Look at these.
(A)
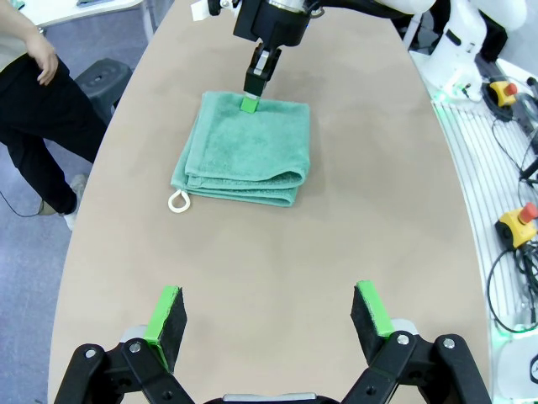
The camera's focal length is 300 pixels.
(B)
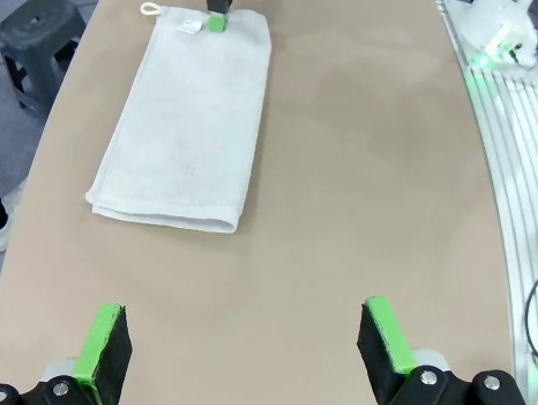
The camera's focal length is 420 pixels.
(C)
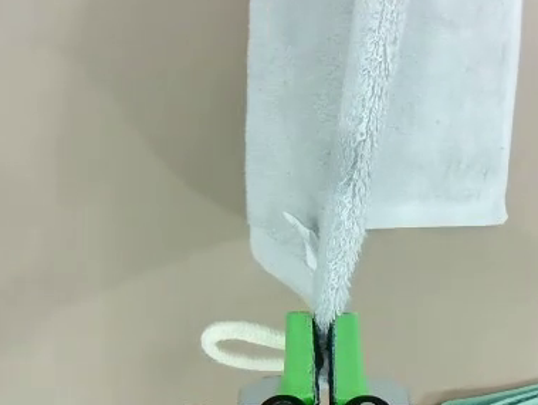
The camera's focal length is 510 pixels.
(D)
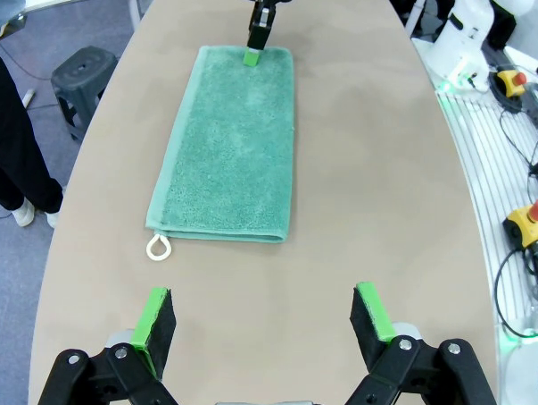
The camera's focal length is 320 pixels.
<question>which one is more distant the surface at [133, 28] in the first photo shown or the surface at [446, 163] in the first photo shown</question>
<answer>I'd go with the surface at [133, 28] in the first photo shown.</answer>
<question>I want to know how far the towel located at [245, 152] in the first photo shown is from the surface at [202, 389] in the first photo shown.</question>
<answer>~310 millimeters</answer>
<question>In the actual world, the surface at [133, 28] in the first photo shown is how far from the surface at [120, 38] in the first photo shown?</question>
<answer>About 180 millimeters, straight-line.</answer>
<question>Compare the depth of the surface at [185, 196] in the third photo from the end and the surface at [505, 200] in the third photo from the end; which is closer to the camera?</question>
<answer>The surface at [185, 196] in the third photo from the end is nearer.</answer>
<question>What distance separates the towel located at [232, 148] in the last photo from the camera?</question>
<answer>Estimated at 436 millimeters.</answer>
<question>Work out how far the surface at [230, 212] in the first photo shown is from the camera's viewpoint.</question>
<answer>Estimated at 396 millimeters.</answer>
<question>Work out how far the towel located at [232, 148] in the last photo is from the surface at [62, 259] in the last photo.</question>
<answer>The distance is about 270 millimeters.</answer>
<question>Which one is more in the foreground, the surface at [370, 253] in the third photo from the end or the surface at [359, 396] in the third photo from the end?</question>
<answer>I'd say the surface at [359, 396] in the third photo from the end.</answer>
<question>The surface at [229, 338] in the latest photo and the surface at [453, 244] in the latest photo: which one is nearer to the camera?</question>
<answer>The surface at [229, 338] in the latest photo.</answer>
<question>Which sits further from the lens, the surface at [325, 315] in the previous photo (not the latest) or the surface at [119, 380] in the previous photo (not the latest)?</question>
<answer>My answer is the surface at [119, 380] in the previous photo (not the latest).</answer>
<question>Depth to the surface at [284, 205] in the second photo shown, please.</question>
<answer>It's about 471 millimeters away.</answer>
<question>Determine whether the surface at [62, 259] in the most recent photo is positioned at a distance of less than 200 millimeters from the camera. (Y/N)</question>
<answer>N.</answer>
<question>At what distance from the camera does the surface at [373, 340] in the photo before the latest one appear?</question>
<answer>Depth: 349 millimeters.</answer>
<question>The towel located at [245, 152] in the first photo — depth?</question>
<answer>Close to 421 millimeters.</answer>
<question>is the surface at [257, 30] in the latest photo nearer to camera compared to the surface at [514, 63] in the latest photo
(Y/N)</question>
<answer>Y.</answer>
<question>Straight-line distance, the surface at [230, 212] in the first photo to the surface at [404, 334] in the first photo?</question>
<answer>Somewhere around 320 millimeters.</answer>
